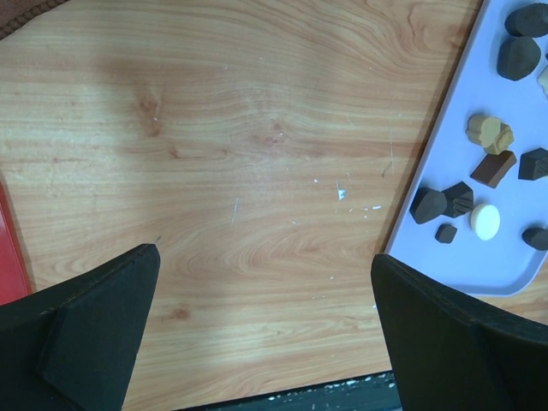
What's the camera depth reading for point (119, 70)? Round it.
~0.23 m.
What is the depth value of point (21, 193)? Round it.
~0.24 m.
Depth reading at point (205, 337)? Round it.
~0.34 m.
i need the depth for point (328, 353)
Round it.
~0.40 m.
Can you measure point (366, 57) to point (271, 333)? Round it.
~0.26 m.
Give the depth of point (284, 358) relative to the camera. Round it.
~0.38 m.
Is point (366, 57) out past 0.1 m from the camera? Answer yes or no.
Yes.
Depth estimate for point (271, 333), please. Round it.
~0.36 m.
